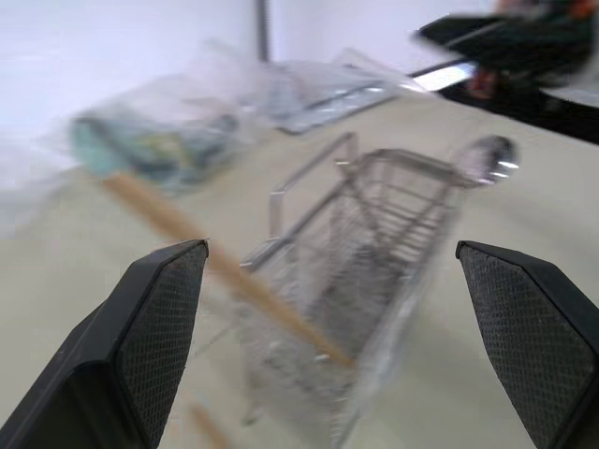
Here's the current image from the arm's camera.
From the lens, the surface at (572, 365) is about 2.4 inches away.
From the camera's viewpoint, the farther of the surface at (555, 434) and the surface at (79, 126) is the surface at (79, 126).
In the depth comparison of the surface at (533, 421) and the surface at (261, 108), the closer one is the surface at (533, 421).
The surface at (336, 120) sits 28.0 inches from the camera.
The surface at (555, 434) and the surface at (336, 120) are 27.2 inches apart.
